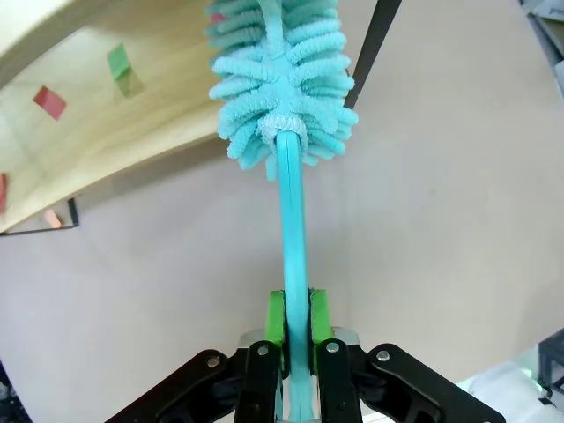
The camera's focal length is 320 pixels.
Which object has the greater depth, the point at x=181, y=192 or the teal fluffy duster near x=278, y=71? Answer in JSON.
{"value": "point at x=181, y=192"}

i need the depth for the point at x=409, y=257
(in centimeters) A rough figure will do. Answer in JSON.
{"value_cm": 39}

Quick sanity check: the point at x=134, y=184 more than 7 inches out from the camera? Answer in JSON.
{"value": true}

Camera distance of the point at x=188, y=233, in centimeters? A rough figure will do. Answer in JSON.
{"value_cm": 40}

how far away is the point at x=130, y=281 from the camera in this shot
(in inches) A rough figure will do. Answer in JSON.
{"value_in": 16}

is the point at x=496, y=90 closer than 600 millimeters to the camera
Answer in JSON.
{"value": true}

